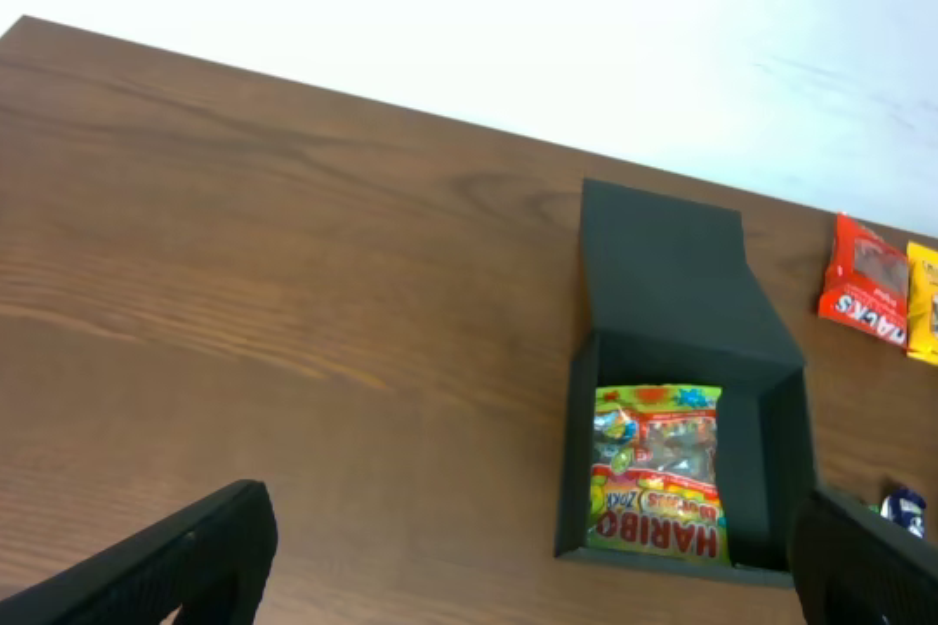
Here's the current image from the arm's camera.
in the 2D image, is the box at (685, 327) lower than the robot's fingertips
No.
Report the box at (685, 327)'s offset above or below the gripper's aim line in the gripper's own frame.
Down by 0.164 m.
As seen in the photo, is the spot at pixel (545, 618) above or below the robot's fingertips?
Below.
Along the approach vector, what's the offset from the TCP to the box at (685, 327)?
0.383 m.
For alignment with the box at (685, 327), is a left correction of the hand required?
No.
